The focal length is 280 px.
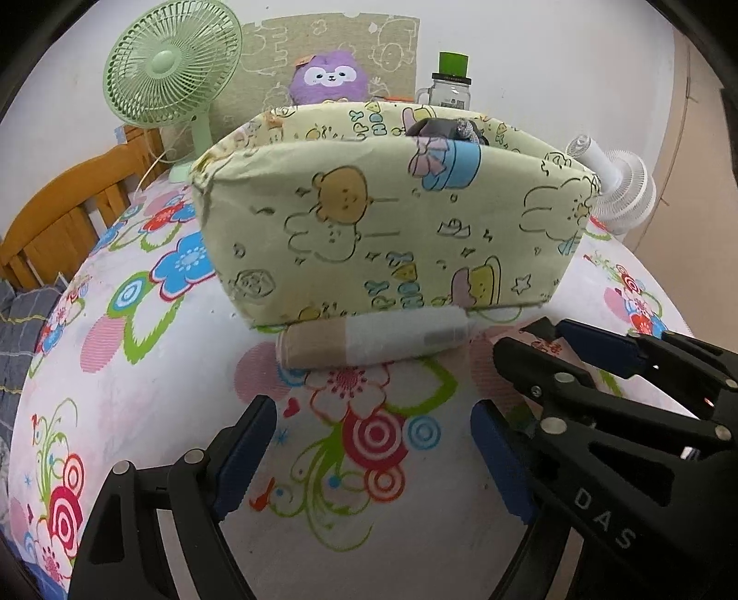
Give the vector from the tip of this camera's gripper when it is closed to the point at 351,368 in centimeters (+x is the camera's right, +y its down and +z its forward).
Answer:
(-1.0, -1.2, 0.9)

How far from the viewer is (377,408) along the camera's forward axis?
0.127 metres

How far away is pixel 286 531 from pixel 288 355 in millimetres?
81

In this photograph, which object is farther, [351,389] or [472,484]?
[351,389]

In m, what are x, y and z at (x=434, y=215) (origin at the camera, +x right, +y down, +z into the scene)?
(0.025, -0.043, 0.106)

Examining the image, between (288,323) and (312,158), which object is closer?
(312,158)

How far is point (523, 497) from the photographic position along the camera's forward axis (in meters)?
0.053

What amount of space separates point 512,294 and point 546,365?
2.90 inches

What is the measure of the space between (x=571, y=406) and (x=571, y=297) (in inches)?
6.03

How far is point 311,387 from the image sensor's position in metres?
0.132

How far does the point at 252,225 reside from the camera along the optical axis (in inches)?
3.82

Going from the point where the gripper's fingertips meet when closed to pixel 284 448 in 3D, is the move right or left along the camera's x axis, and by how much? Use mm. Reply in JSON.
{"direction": "left", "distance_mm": 38}

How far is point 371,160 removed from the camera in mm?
85

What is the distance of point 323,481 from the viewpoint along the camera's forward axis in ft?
0.341

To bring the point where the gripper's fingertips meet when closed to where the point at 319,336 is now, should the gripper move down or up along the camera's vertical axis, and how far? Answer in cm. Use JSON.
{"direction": "up", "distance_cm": 2.8}

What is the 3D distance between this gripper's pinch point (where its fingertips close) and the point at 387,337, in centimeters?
2.9

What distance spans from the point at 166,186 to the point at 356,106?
1.225 feet

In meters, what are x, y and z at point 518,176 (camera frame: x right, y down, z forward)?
(0.060, -0.060, 0.093)

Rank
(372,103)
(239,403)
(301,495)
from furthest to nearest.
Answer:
(372,103) → (239,403) → (301,495)

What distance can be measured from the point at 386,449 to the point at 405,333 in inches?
2.12

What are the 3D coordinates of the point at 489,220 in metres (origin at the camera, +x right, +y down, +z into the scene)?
(0.051, -0.044, 0.111)

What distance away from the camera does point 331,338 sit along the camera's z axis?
13.1cm

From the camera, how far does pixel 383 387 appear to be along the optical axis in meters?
0.133

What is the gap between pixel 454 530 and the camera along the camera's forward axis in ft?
0.294

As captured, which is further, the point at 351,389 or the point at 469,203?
the point at 351,389

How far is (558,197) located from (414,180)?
7.2 centimetres

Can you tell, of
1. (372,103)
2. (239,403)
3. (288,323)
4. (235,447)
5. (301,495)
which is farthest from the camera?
(372,103)
